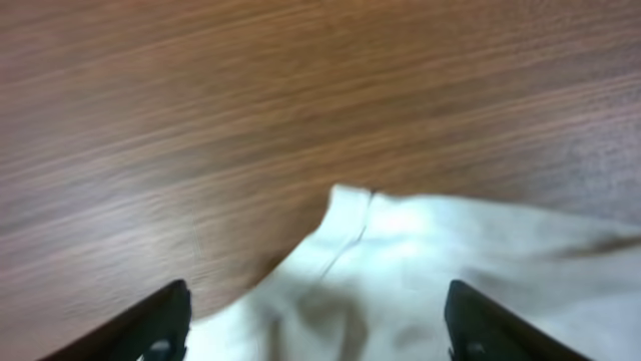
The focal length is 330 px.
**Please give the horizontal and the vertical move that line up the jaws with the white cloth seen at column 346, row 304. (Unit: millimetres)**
right 11 millimeters, down 28 millimeters

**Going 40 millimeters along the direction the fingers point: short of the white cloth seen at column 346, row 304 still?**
nope

